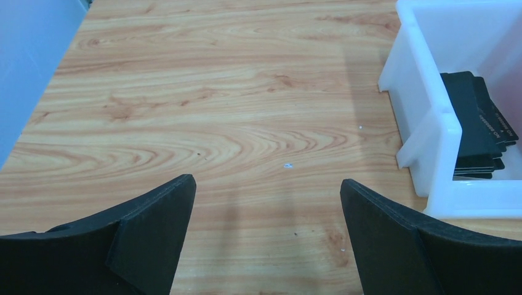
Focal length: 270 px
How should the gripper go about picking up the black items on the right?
Come in from above with the fingers open, clear the container's white rim, and grip one item gently by its edges.
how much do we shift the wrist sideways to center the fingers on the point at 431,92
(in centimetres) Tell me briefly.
11.2 centimetres right or so.
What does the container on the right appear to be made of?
Smooth, white plastic
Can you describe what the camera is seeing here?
The camera looks down at a light surface with a wood-grain pattern, with two dark gripper fingers reaching in from the bottom. On the right is part of a white container with some flat black items inside. A pale blue object or surface fills the upper left corner.
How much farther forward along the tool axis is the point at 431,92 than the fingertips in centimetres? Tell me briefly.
Still 6.5 centimetres.
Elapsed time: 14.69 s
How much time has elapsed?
14.69 s
